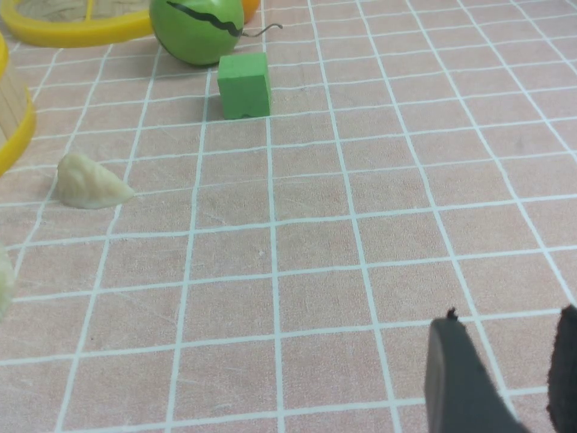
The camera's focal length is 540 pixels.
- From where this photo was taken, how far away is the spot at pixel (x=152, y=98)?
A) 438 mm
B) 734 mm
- A
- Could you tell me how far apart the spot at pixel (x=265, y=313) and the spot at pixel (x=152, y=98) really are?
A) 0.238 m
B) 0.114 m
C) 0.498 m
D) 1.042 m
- A
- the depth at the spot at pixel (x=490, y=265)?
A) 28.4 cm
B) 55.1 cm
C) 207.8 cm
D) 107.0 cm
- A
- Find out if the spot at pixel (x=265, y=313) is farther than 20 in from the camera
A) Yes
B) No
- B
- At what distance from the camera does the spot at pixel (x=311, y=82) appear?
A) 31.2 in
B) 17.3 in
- B
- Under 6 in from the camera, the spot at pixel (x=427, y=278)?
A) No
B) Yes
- A
